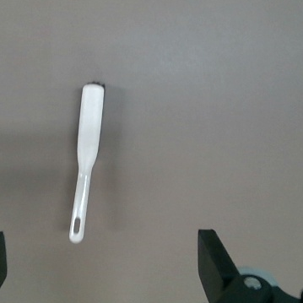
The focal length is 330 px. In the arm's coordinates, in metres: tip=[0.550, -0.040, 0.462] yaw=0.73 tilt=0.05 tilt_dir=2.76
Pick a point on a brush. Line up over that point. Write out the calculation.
Brush: at (88, 141)
Where the gripper would land: (120, 130)
Gap right in the image ≈ -0.057 m
Gap up in the image ≈ -0.015 m
Image right, in the arm's axes = (cos(yaw), sin(yaw)) = (cos(0.73), sin(0.73)) = (0.745, 0.667)
Image up, in the arm's axes = (-sin(yaw), cos(yaw)) = (-0.667, 0.745)
Move = gap right × image right + gap up × image up = -0.057 × (0.745, 0.667) + (-0.015) × (-0.667, 0.745) = (-0.032, -0.049) m
Target = tip + move = (0.550, -0.040) + (-0.032, -0.049) = (0.518, -0.089) m
Distance to move = √((-0.032)² + (-0.049)²) = 0.059 m
Lined up to begin with (within 0.02 m)? 0.059 ≥ 0.02, so no
